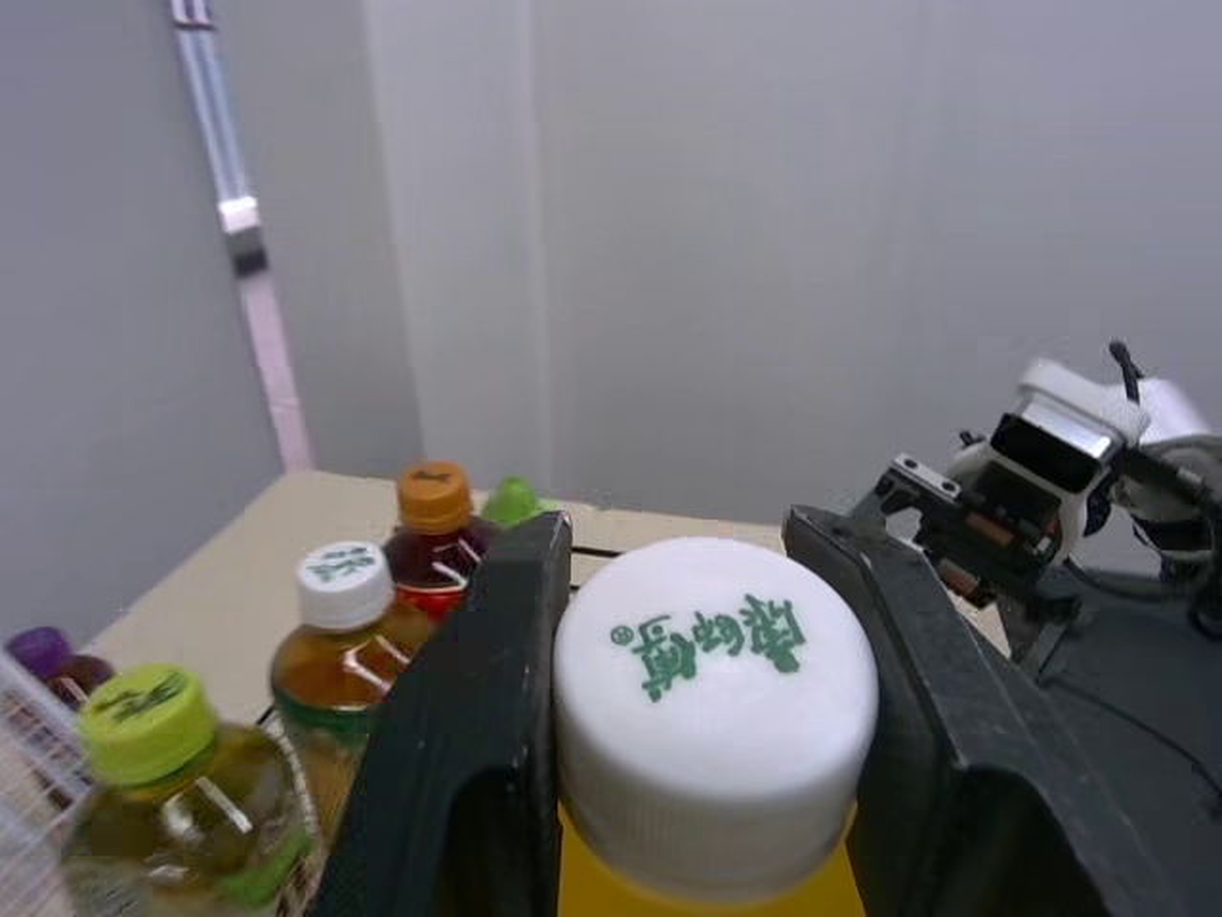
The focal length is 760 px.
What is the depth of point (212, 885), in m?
0.222
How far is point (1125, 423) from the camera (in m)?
0.268
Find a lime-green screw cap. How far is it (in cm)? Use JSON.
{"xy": [146, 721], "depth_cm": 20.8}
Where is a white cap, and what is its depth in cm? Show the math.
Position in the image: (718, 682)
Endpoints: (556, 720), (873, 720)
Apparent size = 873 - 556 = 317 px
Actual size: about 2.8 cm
Depth = focal length * actual size / apparent size = 760 * 2.8 / 317 = 6.7 cm
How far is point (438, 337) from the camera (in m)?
0.936
